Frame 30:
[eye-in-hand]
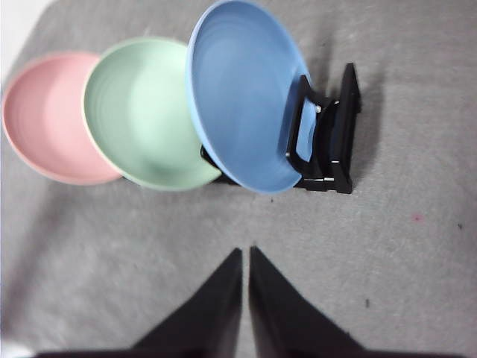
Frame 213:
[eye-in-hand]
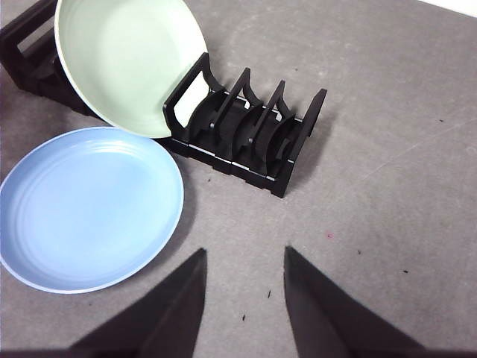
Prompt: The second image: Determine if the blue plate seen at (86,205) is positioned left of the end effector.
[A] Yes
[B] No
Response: A

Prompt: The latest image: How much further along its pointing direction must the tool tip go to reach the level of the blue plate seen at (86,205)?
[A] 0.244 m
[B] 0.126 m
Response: A

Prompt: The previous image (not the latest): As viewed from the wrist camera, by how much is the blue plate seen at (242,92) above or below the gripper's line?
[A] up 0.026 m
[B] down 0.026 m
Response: A

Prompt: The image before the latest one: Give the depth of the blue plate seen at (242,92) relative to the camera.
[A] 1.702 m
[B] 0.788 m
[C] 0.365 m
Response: C

